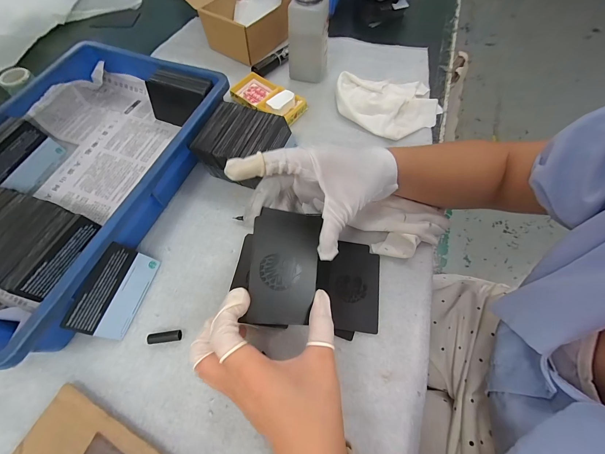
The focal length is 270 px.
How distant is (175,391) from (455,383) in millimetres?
368

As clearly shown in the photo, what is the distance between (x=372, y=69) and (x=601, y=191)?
0.367 metres

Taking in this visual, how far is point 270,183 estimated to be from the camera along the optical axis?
0.231m

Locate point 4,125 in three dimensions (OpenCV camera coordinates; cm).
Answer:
(-35.9, -12.2, 33.2)

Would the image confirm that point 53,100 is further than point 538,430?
Yes

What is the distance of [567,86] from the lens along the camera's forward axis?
1515 millimetres

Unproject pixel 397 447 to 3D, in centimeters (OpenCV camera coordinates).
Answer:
(8.1, 18.9, 23.4)

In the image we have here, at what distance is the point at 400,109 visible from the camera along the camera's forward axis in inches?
15.81

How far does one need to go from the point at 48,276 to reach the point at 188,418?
0.621 feet

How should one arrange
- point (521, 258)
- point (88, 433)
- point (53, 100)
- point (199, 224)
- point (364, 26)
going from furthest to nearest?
point (521, 258) > point (364, 26) > point (53, 100) > point (199, 224) > point (88, 433)

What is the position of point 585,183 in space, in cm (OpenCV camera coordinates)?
(24.3, -3.8, 23.6)

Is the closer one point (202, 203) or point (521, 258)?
point (202, 203)

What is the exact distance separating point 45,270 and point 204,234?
14.7 cm

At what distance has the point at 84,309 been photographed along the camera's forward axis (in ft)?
0.839

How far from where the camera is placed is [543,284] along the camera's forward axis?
0.808 ft

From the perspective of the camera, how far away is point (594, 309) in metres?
0.197

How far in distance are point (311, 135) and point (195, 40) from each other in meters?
0.304

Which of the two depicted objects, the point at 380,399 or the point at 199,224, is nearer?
the point at 380,399

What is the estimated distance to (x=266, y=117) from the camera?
344 mm

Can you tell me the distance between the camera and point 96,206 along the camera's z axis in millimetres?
343

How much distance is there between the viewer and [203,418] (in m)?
0.243

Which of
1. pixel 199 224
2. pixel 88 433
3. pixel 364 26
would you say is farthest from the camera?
pixel 364 26

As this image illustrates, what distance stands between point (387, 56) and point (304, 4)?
19.1 centimetres
